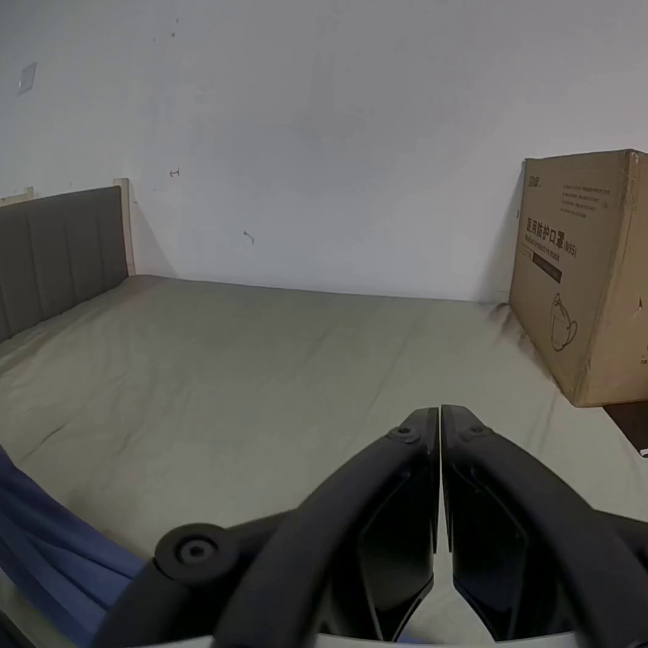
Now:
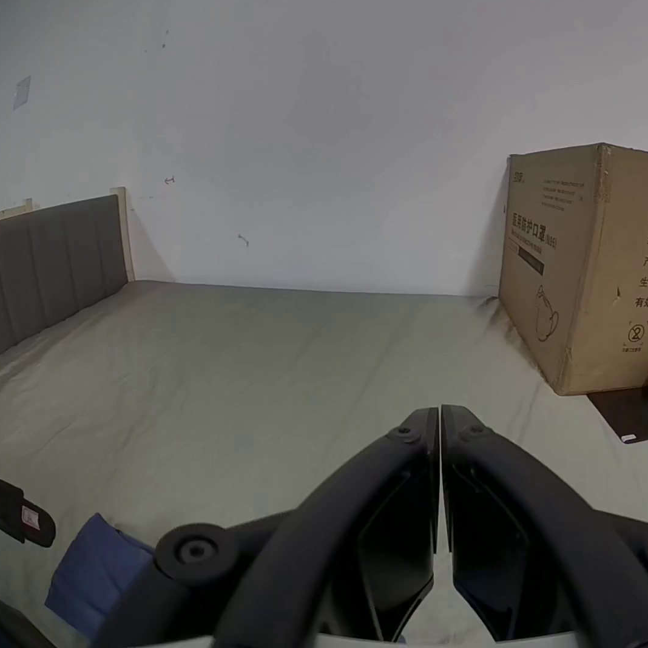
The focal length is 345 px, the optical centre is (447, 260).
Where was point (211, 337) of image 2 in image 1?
[213, 337]
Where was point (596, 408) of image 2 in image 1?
[613, 421]
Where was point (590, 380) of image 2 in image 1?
[607, 392]
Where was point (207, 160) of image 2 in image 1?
[214, 153]
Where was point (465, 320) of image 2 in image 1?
[476, 327]
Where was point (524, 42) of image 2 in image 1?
[543, 45]
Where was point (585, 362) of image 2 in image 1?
[604, 373]
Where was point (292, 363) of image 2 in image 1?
[298, 367]
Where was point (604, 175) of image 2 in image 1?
[631, 182]
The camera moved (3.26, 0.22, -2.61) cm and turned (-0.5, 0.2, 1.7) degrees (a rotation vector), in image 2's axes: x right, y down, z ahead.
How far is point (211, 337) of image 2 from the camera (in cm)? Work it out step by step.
Match in image 1: (213, 337)
Lens distortion: too large to triangulate
Estimated depth ≈ 73.4 cm
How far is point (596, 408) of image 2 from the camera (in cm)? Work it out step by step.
Match in image 1: (613, 421)
Lens distortion: too large to triangulate
Estimated depth ≈ 60.4 cm
